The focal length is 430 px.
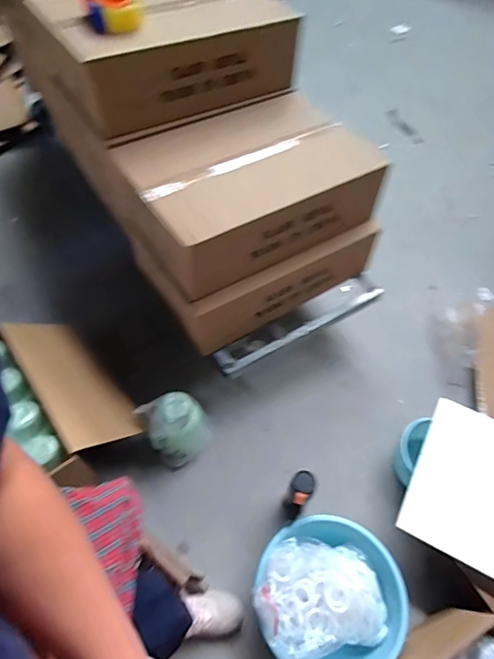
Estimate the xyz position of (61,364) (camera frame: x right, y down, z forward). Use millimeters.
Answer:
(-558, 107, 1298)

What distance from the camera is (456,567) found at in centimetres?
111.5

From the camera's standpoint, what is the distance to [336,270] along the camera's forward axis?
4.173 ft

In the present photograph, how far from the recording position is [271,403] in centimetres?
138.8

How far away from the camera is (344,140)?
113.4 centimetres

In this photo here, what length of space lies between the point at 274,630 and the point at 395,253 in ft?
5.683

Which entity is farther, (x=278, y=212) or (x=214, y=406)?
(x=214, y=406)

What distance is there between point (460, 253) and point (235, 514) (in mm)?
1587

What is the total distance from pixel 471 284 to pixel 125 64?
1.743 meters

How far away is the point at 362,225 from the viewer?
4.113 feet

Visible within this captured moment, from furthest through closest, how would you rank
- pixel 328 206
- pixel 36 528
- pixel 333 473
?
pixel 333 473 > pixel 328 206 > pixel 36 528

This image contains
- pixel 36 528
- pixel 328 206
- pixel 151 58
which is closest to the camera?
pixel 36 528

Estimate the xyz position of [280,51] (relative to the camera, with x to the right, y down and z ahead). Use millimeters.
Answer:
(90, -756, 1175)

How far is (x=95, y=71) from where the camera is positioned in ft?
3.194

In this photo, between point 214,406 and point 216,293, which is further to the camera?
point 214,406

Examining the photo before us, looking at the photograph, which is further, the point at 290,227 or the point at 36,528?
the point at 290,227

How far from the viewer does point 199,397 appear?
137.8 cm

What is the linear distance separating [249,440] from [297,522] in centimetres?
30.9

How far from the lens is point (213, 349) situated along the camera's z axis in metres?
1.207

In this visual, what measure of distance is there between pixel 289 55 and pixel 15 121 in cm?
101.1

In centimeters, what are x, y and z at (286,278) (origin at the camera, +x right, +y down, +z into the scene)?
(10.7, -13.6, 116.1)

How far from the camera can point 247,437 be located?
135.9 cm

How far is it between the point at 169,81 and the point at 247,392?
0.901 metres
